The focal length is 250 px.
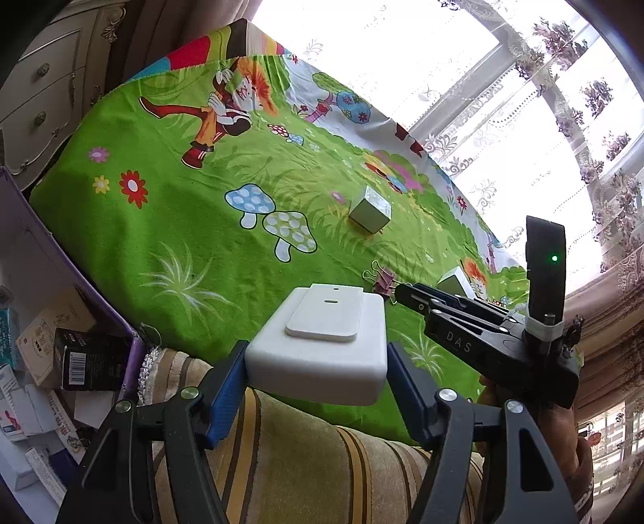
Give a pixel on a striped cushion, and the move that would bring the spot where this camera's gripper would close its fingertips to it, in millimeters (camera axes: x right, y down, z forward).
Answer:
(301, 456), offset (-8, 54, -30)

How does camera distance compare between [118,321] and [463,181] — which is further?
[463,181]

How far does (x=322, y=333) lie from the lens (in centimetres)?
10.4

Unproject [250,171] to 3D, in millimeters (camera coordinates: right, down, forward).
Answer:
(-74, -118, 251)

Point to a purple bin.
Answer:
(52, 282)

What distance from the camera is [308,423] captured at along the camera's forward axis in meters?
0.12

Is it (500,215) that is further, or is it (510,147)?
(500,215)

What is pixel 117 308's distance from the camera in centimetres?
13.0

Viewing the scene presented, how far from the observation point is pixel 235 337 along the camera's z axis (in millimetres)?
164

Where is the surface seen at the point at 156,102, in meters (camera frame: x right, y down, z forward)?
(-0.176, -0.192, 0.176)

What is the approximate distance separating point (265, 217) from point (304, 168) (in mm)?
124

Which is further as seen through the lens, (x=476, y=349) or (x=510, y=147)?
(x=510, y=147)

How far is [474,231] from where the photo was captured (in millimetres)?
583

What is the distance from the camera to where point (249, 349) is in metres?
0.10

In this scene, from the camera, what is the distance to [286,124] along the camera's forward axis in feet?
1.15

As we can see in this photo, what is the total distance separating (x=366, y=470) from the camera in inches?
4.13

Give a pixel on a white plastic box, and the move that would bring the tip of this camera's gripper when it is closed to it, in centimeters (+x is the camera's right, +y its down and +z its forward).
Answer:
[322,342], offset (0.2, -0.8, -2.8)

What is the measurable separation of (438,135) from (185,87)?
63.1 centimetres

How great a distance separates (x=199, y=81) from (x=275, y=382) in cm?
34.9

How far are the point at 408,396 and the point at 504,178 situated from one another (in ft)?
2.60
